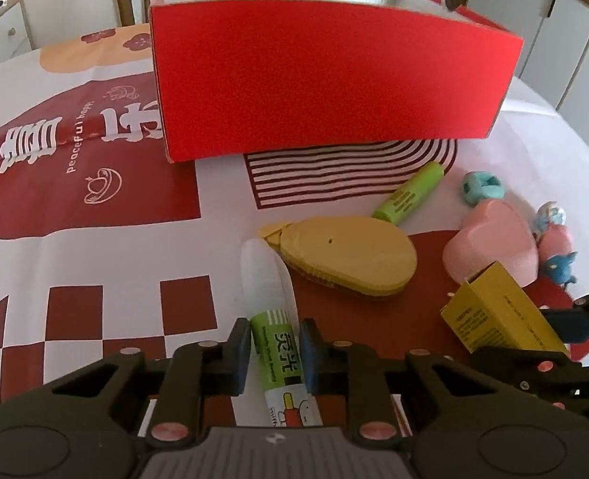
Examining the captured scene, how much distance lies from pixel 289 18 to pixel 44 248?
0.199 m

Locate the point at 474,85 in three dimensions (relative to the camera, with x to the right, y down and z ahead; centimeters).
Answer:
(14.3, -12.0, 23.5)

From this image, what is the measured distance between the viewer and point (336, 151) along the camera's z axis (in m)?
0.268

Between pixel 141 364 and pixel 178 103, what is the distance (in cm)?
15.5

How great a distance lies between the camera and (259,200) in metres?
0.231

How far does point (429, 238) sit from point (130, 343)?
0.633 ft

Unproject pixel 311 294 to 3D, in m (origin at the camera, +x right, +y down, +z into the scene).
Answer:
(0.009, 0.030, 0.192)

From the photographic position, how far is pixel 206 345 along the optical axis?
102 millimetres

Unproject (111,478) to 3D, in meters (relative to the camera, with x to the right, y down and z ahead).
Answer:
(-0.029, 0.039, 0.042)

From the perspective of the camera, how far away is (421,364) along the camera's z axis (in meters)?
0.087

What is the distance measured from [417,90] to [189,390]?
235 millimetres

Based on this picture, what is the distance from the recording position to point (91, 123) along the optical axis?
25.4 centimetres

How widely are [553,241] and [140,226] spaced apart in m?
0.281

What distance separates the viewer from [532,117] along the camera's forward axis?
0.366m

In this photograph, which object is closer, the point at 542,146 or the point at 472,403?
the point at 472,403

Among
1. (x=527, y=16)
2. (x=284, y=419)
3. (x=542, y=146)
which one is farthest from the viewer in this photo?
(x=527, y=16)

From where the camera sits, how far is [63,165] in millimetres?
227

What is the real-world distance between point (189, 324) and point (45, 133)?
220 millimetres

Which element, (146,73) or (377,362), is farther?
(146,73)

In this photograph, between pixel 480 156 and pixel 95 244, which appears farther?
pixel 480 156

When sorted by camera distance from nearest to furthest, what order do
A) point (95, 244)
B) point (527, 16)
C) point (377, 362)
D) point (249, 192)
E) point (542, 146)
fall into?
point (377, 362)
point (95, 244)
point (249, 192)
point (542, 146)
point (527, 16)

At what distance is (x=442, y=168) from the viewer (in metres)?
0.253

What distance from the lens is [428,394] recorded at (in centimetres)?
7.3
